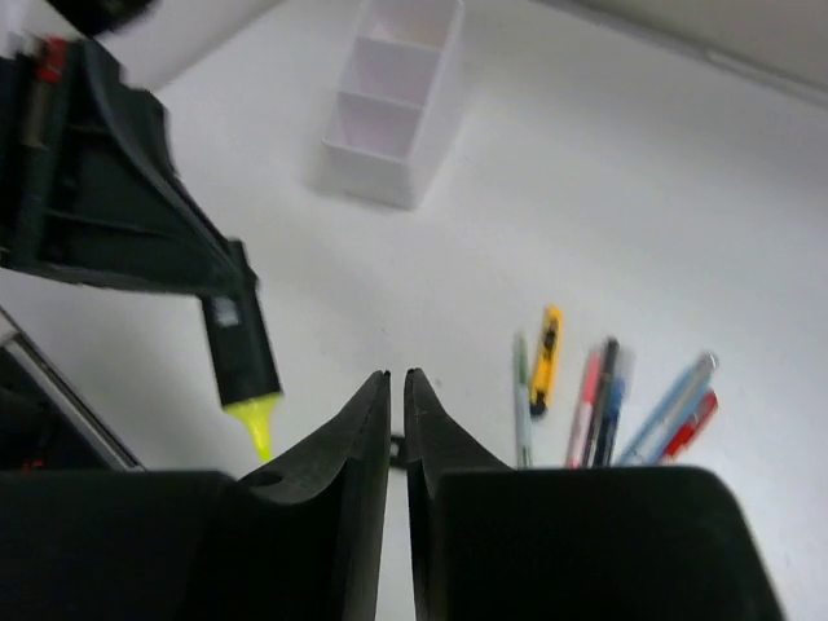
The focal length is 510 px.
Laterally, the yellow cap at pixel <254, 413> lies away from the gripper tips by 6.3 cm to the left.
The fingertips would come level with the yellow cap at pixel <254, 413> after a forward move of 2.5 cm.
